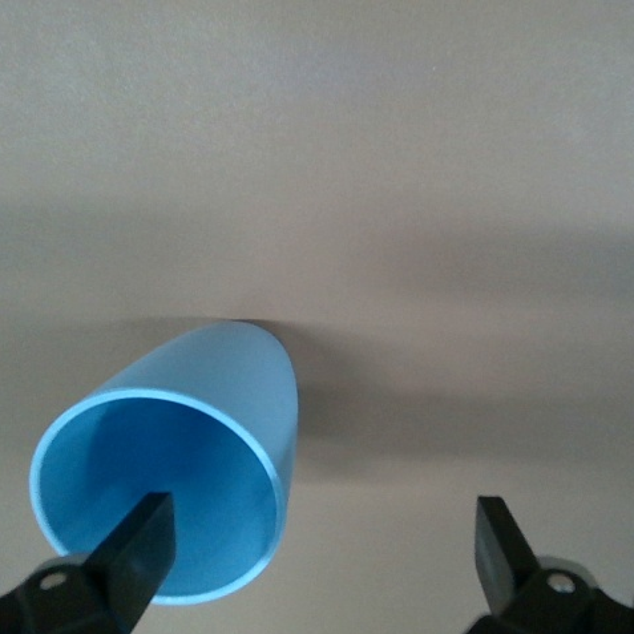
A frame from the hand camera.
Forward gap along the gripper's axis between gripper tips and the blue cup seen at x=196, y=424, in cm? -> 8.5
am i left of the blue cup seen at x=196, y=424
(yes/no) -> No.
